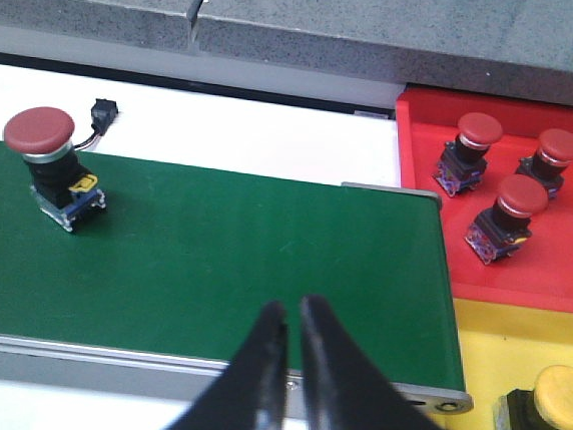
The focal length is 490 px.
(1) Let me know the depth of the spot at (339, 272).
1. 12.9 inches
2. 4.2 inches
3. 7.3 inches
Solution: 1. 12.9 inches
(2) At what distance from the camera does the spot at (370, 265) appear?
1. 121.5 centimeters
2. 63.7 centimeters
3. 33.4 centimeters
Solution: 3. 33.4 centimeters
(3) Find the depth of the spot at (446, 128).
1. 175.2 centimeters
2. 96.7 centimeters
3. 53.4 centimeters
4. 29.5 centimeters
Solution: 3. 53.4 centimeters
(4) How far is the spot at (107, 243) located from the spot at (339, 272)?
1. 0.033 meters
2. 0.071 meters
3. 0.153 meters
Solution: 3. 0.153 meters
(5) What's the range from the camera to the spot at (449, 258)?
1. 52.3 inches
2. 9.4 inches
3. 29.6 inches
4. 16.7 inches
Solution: 4. 16.7 inches
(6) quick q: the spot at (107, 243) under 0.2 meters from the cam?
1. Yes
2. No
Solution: 2. No
